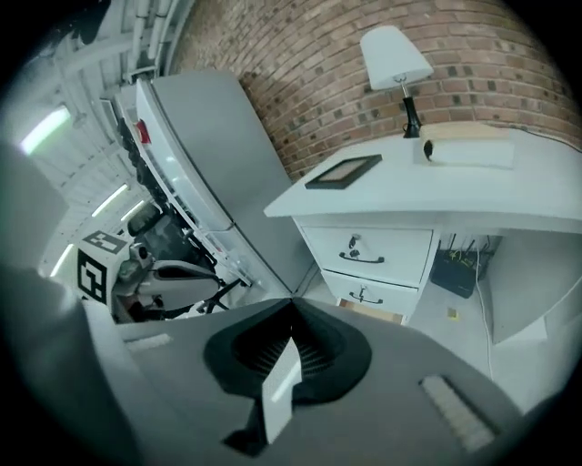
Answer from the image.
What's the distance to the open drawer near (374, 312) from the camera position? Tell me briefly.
It's about 527 millimetres away.

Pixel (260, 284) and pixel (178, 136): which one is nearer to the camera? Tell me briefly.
Closer: pixel (178, 136)

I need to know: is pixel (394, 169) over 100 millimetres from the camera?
yes

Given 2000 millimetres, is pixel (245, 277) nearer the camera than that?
yes

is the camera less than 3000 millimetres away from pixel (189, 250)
yes

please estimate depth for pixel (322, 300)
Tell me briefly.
Estimated at 844 millimetres.

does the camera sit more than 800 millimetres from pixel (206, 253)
yes

